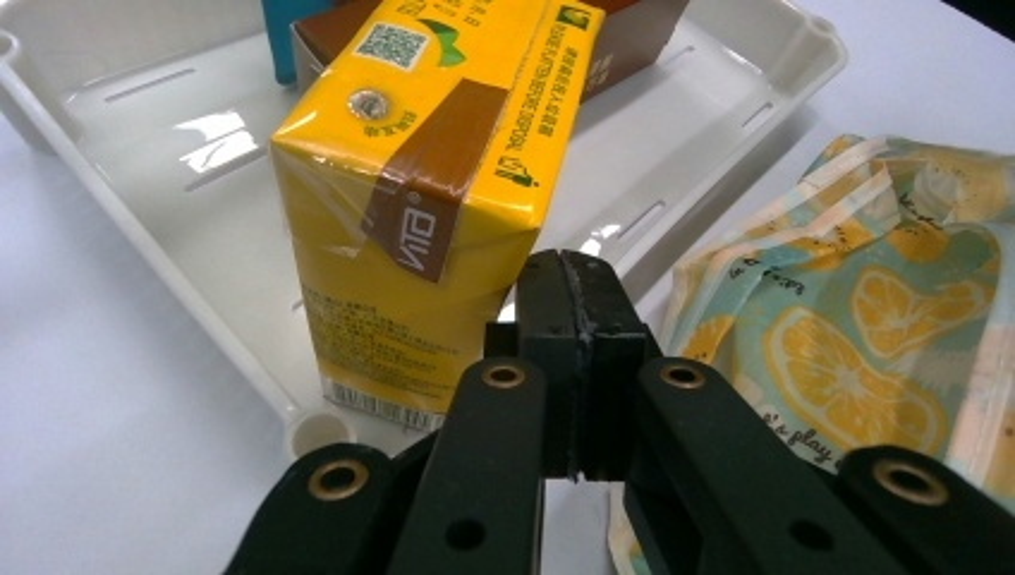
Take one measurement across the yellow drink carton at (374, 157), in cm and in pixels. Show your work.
True size ≈ 4.7 cm
Opposite edges: (284, 121), (539, 225)
Apparent size = √((539 - 284)² + (225 - 121)²) = 275 px
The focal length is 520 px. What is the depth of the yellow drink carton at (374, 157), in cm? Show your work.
Depth = focal length · true size / apparent size = 520 · 4.7 / 275 = 8.9 cm
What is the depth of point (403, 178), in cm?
8.7
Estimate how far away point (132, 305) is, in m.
0.17
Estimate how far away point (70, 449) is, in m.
0.14
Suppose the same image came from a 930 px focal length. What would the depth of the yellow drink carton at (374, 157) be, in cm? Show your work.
Depth = focal length · true size / apparent size = 930 · 4.7 / 275 = 15.9 cm
